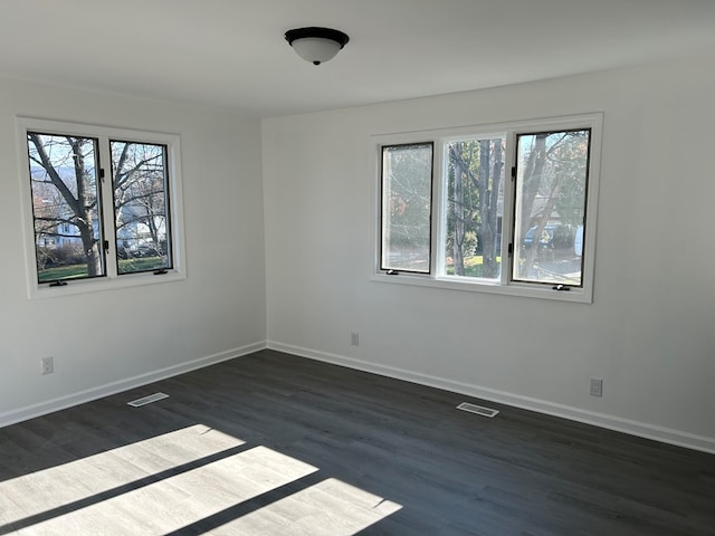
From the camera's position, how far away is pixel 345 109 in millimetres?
4730

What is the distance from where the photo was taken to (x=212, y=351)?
5.07 m

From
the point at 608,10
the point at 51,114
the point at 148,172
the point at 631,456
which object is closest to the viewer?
the point at 608,10

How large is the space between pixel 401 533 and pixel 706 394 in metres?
2.19

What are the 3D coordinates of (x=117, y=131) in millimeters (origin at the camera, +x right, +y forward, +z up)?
(-1954, 4145, 1116)

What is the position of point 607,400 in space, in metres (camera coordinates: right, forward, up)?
(1.76, 3.58, -0.93)

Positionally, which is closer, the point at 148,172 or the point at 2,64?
the point at 2,64

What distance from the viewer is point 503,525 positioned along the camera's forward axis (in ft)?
8.27

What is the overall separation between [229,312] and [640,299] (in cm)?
369

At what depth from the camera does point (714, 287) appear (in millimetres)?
3139

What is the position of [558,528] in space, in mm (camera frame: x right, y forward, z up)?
(984, 2494, -1280)

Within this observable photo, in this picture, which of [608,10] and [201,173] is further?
[201,173]

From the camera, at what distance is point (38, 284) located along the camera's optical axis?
3.79 m

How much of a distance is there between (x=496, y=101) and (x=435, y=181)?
0.80m

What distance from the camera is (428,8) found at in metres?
2.29

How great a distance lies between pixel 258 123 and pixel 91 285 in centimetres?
234

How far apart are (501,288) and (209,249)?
9.06 feet

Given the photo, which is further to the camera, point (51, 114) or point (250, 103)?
point (250, 103)

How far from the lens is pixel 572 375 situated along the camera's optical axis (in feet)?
12.2

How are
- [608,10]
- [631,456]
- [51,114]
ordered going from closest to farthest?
[608,10]
[631,456]
[51,114]

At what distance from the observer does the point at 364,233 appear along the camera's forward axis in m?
4.76

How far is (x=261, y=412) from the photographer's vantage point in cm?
389

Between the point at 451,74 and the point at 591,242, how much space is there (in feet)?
4.97
